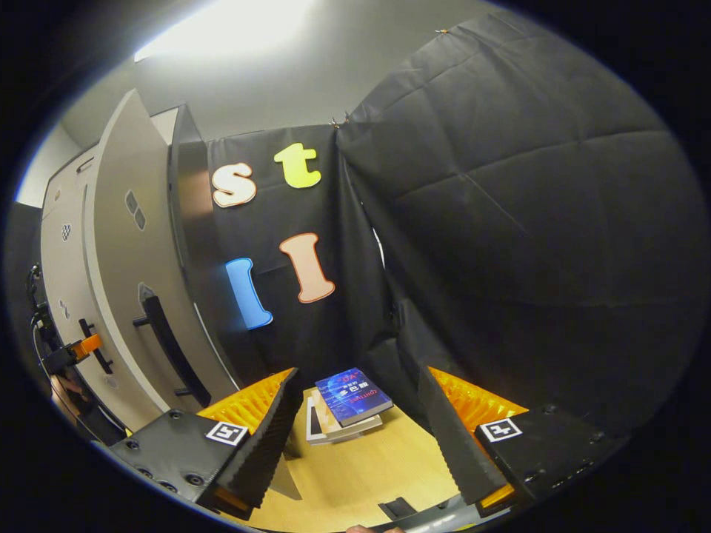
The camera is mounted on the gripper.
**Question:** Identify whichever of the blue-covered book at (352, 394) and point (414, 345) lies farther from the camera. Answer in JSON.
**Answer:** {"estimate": "point (414, 345)"}

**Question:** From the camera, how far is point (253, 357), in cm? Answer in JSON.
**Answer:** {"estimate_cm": 60.1}

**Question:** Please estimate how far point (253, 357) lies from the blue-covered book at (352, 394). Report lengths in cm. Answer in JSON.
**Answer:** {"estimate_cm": 31.5}

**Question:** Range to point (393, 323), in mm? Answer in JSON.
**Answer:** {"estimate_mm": 1040}

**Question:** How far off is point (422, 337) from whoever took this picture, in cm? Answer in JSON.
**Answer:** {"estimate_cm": 92.9}

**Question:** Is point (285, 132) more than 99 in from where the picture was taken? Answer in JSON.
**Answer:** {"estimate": false}

